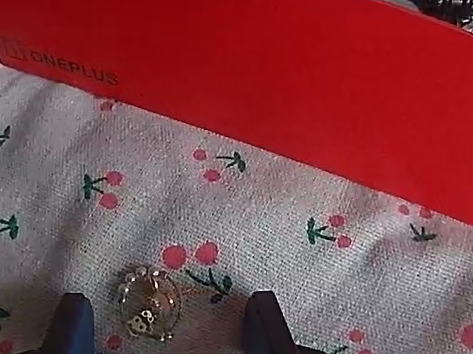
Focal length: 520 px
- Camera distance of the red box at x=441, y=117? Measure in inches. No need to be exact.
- Approximately 4in
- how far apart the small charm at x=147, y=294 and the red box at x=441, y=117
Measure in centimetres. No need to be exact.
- Approximately 8cm
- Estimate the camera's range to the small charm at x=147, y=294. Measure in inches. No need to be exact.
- Approximately 5in
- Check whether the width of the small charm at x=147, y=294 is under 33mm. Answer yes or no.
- Yes
